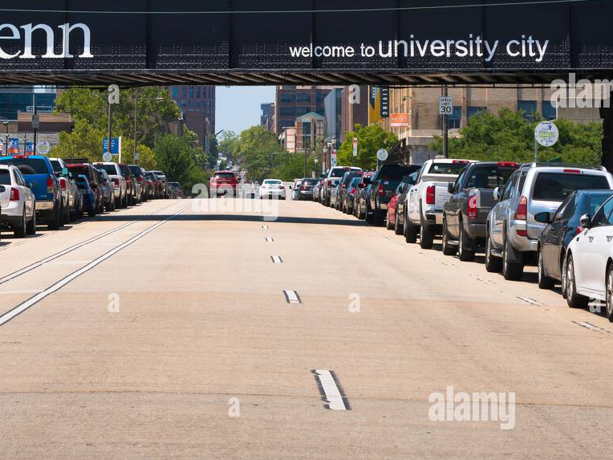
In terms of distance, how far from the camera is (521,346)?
576 inches

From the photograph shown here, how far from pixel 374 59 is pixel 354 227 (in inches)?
235

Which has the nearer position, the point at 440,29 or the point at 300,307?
the point at 300,307

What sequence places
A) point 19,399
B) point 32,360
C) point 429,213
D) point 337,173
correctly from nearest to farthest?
1. point 19,399
2. point 32,360
3. point 429,213
4. point 337,173

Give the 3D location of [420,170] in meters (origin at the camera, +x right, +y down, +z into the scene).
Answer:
(3.06, -1.59, 36.94)

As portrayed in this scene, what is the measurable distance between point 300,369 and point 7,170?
23992mm

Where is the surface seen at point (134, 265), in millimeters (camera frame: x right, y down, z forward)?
(-3141, 645, 24899)

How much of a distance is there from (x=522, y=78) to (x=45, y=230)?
18.4 m

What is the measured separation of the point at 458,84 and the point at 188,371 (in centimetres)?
4134

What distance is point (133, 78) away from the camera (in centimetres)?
4756

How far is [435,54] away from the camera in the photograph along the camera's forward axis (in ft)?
152

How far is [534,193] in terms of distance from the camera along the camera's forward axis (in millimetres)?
23123

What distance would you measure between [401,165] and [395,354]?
32.8 m

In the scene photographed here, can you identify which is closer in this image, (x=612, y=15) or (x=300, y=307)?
(x=300, y=307)

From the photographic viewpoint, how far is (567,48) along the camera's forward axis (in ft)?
152

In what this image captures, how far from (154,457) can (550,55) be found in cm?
3982

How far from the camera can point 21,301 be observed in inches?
713

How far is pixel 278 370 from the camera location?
12.1m

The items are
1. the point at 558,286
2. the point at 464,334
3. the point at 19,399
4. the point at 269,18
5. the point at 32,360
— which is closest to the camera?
the point at 19,399

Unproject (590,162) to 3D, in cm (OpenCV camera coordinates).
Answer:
(1451, -345, 7106)

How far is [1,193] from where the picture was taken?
35.1 meters

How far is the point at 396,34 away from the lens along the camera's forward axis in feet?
152

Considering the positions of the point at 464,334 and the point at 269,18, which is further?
the point at 269,18
